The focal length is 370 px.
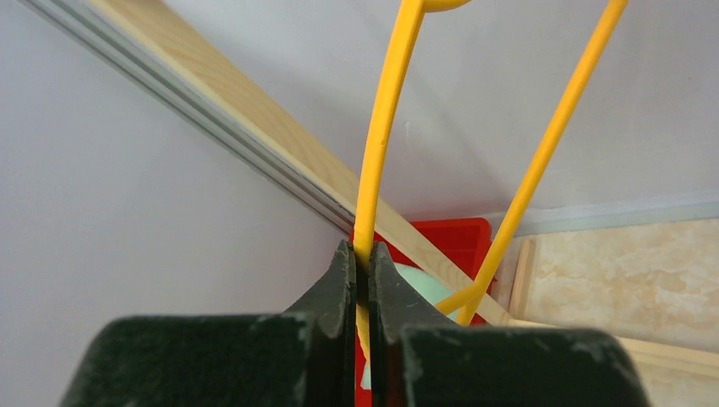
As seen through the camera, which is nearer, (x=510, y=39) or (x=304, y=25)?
(x=510, y=39)

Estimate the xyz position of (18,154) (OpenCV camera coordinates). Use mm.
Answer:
(-387, -54, 404)

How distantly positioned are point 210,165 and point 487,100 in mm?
413

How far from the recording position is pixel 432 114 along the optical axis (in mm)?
476

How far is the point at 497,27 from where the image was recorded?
357 mm

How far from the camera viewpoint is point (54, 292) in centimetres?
41.0

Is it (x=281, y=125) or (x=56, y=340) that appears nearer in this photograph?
(x=281, y=125)

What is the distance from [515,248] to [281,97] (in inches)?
16.67

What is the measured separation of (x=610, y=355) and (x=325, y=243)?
0.703 meters

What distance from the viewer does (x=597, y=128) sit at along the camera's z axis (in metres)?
0.427

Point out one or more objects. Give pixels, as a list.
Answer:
- yellow hanger (379, 127)

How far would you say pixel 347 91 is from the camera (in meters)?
0.477

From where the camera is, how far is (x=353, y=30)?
0.402m

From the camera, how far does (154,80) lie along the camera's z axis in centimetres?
50.7

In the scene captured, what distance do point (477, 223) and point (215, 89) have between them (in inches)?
17.05

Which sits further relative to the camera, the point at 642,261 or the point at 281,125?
the point at 642,261

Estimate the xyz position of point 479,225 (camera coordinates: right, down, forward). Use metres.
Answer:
(0.171, 0.032, 0.550)

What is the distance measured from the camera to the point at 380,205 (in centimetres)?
31.7
